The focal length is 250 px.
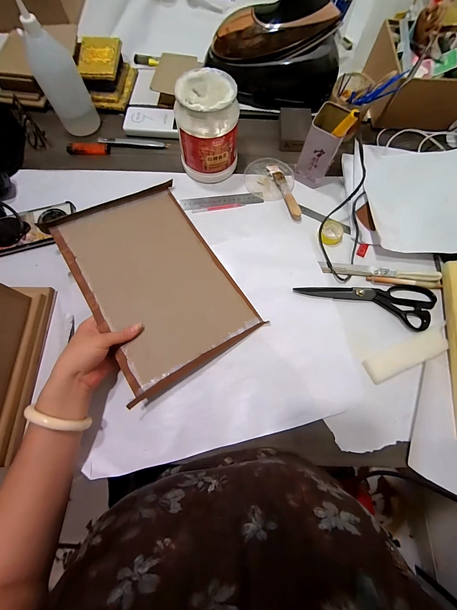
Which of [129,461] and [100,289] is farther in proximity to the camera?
[100,289]

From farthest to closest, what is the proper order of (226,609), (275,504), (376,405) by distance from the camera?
1. (376,405)
2. (275,504)
3. (226,609)

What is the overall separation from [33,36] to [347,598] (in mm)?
795

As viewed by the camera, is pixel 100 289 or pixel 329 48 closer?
pixel 100 289

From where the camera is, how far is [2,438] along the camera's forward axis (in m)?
0.34

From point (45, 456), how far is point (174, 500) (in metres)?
0.18

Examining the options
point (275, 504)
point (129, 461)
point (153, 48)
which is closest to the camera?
point (275, 504)

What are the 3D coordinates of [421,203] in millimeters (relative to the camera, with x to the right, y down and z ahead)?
(369, -194, 480)

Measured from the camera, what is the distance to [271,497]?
229 mm

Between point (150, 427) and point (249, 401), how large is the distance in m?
0.16

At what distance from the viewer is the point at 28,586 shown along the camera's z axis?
0.27 metres

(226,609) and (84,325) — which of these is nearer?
(226,609)

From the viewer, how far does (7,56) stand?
21.78 inches

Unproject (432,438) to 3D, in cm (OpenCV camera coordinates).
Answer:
(31.3, 20.4, 38.4)

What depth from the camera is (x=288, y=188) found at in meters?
0.51

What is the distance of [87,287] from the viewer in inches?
15.91

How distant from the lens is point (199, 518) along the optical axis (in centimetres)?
22.3

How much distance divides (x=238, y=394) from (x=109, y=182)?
2.101 ft

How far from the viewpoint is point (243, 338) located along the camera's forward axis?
1.372 feet

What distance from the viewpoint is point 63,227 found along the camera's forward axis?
1.414 ft

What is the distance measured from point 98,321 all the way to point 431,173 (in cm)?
67.3

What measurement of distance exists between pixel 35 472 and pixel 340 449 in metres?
0.40

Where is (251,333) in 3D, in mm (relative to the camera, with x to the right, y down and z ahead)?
(39, 48, 423)
